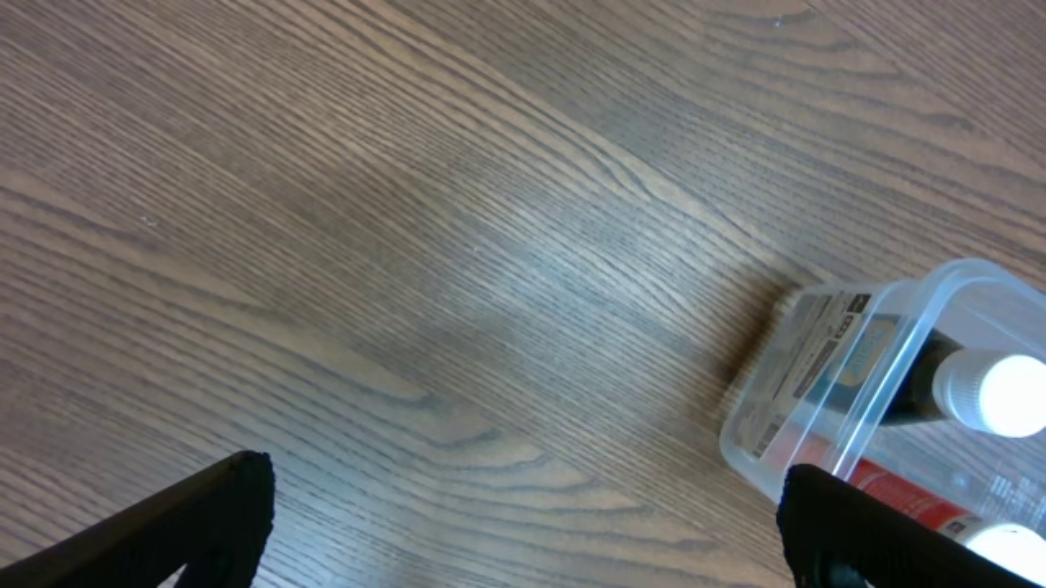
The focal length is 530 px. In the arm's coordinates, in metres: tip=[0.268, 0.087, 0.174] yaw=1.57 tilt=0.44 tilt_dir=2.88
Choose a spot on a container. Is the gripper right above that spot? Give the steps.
Container: at (819, 384)
Going straight down, the gripper lands at: (479, 349)
Offset right in the image ≈ 0.143 m
Offset up in the image ≈ -0.007 m
Image right, in the arm's axes = (cos(yaw), sin(yaw)) = (cos(1.57), sin(1.57)) = (0.001, 1.000)
Image up, in the arm's axes = (-sin(yaw), cos(yaw)) = (-1.000, 0.001)
Move = offset right × image right + offset up × image up = 0.143 × (0.001, 1.000) + (-0.007) × (-1.000, 0.001) = (0.007, 0.143) m
Target = tip + move = (0.268, 0.087) + (0.007, 0.143) = (0.275, 0.230) m
Length of the move = √(0.007² + 0.143²) = 0.143 m
Lined up (within 0.02 m)? 0.143 ≥ 0.02, so no
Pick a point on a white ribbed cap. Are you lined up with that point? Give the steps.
White ribbed cap: at (989, 383)
Going straight down, the gripper lands at: (479, 349)
Offset right in the image ≈ 0.172 m
Offset up in the image ≈ 0.003 m
Image right, in the arm's axes = (cos(yaw), sin(yaw)) = (cos(1.57), sin(1.57)) = (0.001, 1.000)
Image up, in the arm's axes = (-sin(yaw), cos(yaw)) = (-1.000, 0.001)
Move = offset right × image right + offset up × image up = 0.172 × (0.001, 1.000) + 0.003 × (-1.000, 0.001) = (-0.003, 0.172) m
Target = tip + move = (0.268, 0.087) + (-0.003, 0.172) = (0.265, 0.259) m
Length of the move = √((-0.003)² + 0.172²) = 0.172 m
Lined up (within 0.02 m)? 0.172 ≥ 0.02, so no
